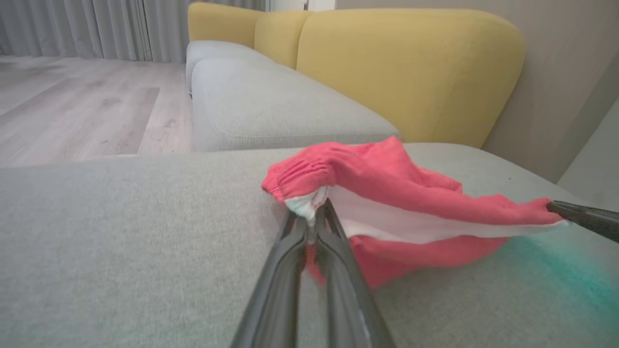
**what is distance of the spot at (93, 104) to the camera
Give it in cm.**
Looks like 142.7 centimetres.

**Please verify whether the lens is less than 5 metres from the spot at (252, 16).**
Yep

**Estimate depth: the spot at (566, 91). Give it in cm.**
Roughly 61.9 centimetres.

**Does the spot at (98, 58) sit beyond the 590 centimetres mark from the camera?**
Nope

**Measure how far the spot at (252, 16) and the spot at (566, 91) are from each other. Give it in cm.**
They're about 250.8 centimetres apart.

